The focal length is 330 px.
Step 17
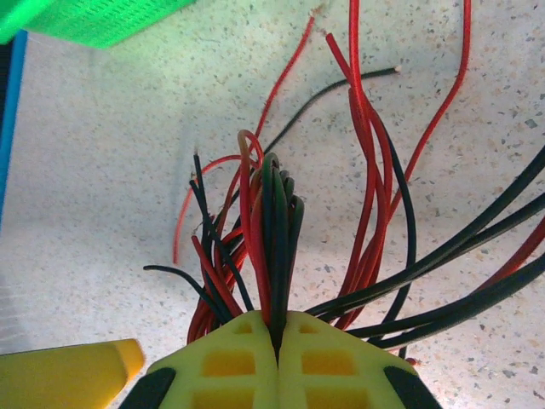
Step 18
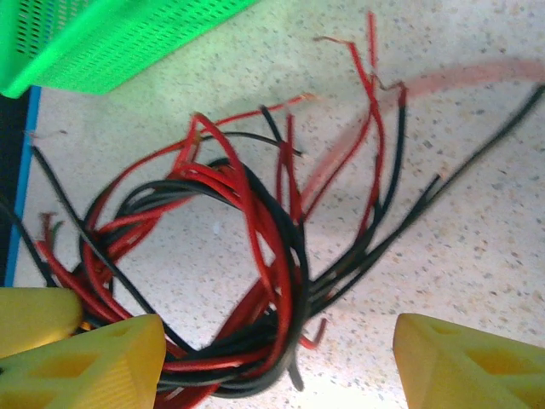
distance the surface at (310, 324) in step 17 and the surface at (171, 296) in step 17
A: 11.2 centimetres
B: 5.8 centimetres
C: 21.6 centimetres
C
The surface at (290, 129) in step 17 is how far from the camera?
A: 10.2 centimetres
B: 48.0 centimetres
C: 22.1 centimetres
C
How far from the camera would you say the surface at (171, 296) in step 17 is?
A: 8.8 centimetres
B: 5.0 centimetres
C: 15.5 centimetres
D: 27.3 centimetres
D
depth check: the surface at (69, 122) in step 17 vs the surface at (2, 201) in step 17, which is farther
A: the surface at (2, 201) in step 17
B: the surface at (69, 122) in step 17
A
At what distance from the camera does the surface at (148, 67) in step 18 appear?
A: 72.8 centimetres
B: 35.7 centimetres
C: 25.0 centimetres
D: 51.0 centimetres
B
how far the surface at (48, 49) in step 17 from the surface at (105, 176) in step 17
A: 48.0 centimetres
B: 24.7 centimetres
B
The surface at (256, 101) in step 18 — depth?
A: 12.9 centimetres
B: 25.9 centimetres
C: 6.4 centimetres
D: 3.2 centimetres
B
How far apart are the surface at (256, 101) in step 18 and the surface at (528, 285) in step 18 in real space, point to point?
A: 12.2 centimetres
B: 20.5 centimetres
B
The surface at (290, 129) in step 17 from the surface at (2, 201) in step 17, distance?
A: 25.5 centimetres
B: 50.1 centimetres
B
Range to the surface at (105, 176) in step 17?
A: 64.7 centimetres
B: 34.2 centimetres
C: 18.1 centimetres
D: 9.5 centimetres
B
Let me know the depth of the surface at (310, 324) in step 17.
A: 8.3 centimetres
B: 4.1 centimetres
A
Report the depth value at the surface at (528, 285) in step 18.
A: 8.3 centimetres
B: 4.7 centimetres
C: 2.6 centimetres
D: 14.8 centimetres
D
